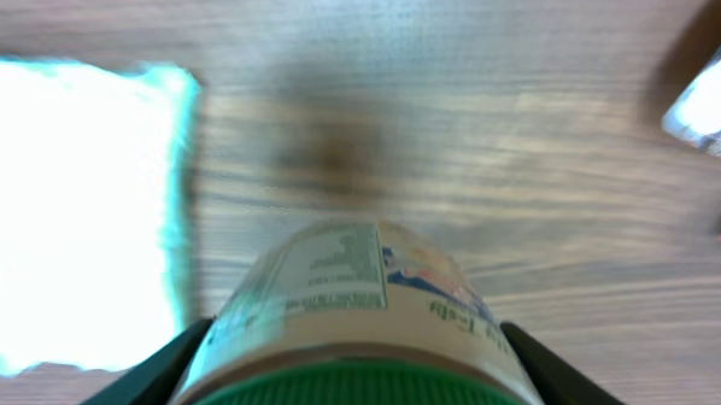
range delta pixel (x=663, y=186) minus pixel (x=122, y=63)	23mm.
range delta pixel (x=503, y=270) minus pixel (x=130, y=88)	27mm.
range delta pixel (x=53, y=313) minus pixel (x=695, y=122)	34mm.
